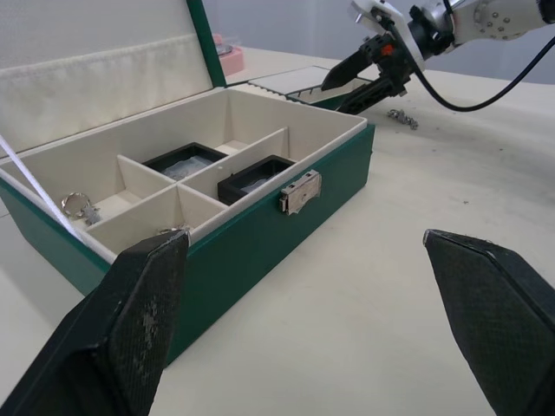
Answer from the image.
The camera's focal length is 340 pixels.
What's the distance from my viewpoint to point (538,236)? 9.9 in
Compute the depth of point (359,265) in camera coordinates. 9.1 in
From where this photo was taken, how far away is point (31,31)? 9.8 in
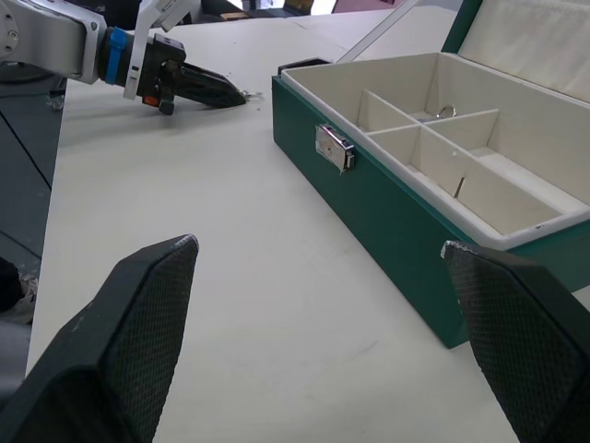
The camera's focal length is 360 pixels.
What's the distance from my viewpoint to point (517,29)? 11.6 in
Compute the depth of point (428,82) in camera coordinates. 13.4 in
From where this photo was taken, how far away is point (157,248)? 3.2 in
